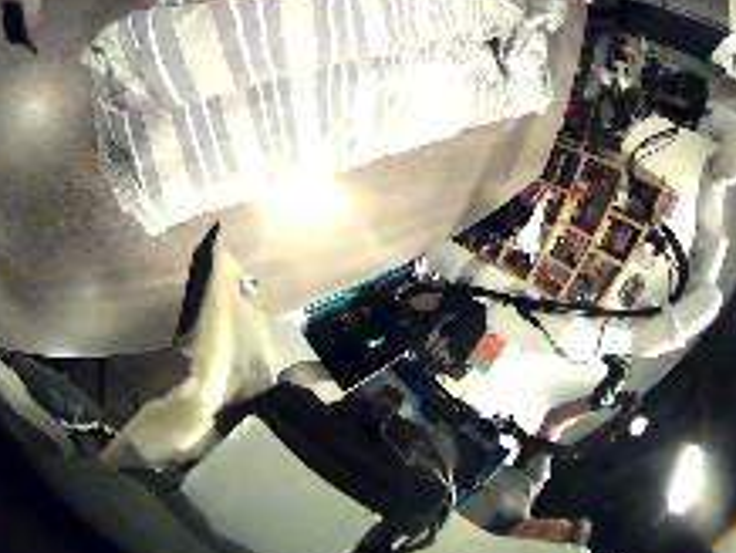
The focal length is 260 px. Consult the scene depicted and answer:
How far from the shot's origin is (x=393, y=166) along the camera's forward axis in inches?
11.93

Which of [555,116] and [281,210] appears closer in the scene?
[281,210]

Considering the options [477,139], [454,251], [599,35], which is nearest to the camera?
[477,139]

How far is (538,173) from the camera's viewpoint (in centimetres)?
77.7

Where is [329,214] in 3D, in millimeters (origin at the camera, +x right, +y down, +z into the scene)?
(-46, -70, 290)

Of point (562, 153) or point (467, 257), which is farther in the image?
point (562, 153)

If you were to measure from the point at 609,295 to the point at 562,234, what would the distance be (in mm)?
802

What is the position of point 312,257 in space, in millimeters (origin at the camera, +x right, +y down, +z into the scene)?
(-69, -21, 321)

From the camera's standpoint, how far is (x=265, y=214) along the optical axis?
24.0 centimetres

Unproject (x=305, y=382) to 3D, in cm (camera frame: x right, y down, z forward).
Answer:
(-9.0, 16.0, 38.2)

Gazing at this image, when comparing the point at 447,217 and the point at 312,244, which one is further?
the point at 447,217

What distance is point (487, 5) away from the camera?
0.478 ft

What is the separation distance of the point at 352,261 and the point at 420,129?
0.205 metres

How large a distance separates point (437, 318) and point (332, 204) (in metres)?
0.486

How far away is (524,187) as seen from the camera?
2.394 feet

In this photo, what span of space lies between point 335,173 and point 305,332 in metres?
0.413

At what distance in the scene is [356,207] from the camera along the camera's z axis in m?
0.310

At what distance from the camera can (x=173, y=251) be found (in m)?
0.206

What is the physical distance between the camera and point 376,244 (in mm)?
385

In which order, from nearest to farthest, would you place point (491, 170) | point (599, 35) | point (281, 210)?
point (281, 210) < point (491, 170) < point (599, 35)

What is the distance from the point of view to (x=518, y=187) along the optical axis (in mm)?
681

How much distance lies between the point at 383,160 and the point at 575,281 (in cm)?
279.5

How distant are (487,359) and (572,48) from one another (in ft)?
11.305
